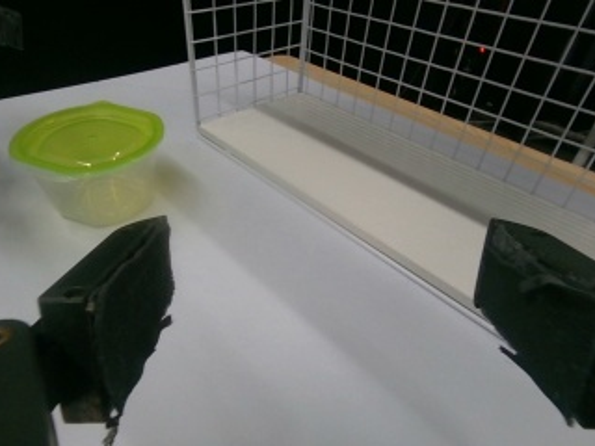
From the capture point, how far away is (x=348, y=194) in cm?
34.3

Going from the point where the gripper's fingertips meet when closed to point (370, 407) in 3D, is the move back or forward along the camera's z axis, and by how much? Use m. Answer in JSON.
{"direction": "forward", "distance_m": 0.101}

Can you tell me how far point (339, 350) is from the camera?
0.787 ft

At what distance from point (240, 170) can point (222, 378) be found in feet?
0.707

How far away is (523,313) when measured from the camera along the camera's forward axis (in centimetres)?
8.1

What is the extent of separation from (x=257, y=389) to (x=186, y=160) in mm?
247

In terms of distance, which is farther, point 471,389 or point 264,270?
point 264,270

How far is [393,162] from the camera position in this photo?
0.387 m

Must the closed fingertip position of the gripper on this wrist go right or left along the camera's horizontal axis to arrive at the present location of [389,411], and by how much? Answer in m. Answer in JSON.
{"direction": "right", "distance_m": 0.044}

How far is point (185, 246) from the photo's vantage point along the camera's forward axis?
0.983 feet

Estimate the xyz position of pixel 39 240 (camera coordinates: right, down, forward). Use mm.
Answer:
(-192, 13, 292)

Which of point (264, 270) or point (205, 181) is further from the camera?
point (205, 181)

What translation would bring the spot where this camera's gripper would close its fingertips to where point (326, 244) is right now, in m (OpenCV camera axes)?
(0.017, 0.008, 0.200)

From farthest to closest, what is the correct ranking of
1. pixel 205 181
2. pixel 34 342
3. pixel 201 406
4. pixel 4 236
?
pixel 205 181 → pixel 4 236 → pixel 201 406 → pixel 34 342

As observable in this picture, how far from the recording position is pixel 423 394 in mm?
222

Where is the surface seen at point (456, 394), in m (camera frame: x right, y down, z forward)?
(0.087, 0.095, 0.224)

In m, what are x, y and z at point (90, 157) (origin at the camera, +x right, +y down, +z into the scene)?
(-0.146, -0.047, 0.279)

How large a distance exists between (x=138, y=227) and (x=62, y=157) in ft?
0.746

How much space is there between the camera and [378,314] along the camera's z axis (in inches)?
10.34

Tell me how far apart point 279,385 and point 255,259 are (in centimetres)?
10.0

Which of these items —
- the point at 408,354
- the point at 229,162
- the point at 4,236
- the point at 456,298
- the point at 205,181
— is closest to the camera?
the point at 408,354

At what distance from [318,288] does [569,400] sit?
8.29 inches

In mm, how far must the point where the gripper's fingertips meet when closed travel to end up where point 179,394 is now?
145

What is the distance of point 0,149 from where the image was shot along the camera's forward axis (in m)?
0.385

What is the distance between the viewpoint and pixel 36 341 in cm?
6.3

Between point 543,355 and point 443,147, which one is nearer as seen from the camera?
point 543,355
